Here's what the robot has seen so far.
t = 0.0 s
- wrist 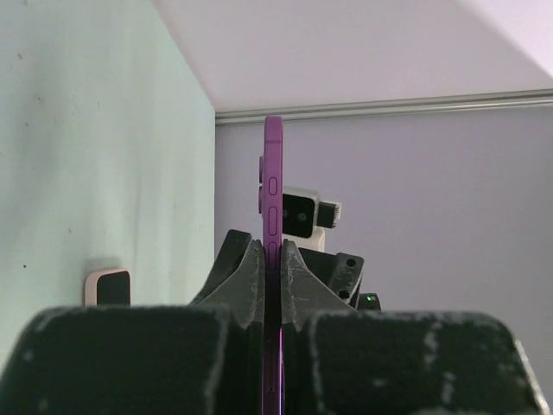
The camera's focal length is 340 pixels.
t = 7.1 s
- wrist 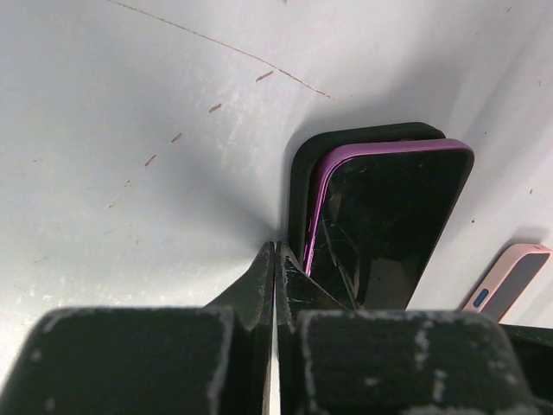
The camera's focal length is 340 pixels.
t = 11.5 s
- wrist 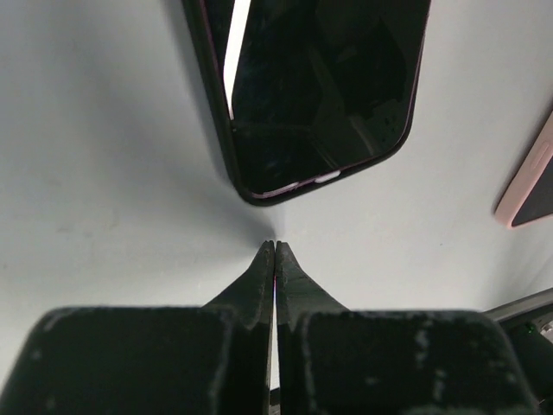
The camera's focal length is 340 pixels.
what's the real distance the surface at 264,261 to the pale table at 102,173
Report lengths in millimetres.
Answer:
59 mm
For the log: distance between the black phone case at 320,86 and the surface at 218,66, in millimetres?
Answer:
36 mm
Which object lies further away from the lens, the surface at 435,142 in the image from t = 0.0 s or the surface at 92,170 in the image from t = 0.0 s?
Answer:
the surface at 435,142 in the image from t = 0.0 s
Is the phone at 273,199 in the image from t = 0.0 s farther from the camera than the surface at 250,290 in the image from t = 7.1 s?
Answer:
yes
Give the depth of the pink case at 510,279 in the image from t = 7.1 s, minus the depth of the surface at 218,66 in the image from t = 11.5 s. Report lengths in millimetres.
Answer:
182 mm
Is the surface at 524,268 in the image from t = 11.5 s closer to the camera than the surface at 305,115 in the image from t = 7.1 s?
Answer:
no
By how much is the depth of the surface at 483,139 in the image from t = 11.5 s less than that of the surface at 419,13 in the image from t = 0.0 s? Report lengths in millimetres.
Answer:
369 mm
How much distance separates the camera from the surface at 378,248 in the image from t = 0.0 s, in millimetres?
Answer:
823 mm
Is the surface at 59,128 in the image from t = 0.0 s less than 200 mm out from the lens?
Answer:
no
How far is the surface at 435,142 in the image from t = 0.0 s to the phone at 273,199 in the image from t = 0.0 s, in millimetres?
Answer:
843 mm
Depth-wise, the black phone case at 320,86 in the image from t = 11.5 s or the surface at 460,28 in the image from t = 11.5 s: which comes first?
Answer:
the black phone case at 320,86 in the image from t = 11.5 s
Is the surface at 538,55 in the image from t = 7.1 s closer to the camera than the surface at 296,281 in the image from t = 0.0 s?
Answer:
no
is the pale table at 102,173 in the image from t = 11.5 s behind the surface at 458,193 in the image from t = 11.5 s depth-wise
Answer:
no
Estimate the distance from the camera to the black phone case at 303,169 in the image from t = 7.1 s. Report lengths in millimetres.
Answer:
129 mm
